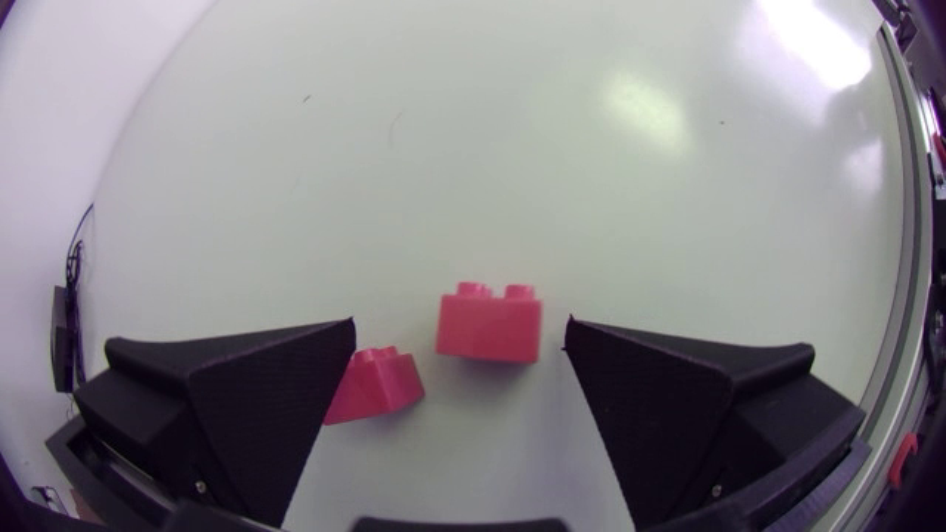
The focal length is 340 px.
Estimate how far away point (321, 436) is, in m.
0.13
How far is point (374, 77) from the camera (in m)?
0.18
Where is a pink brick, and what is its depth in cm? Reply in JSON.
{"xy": [488, 325], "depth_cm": 9.8}
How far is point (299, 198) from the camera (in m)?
0.17
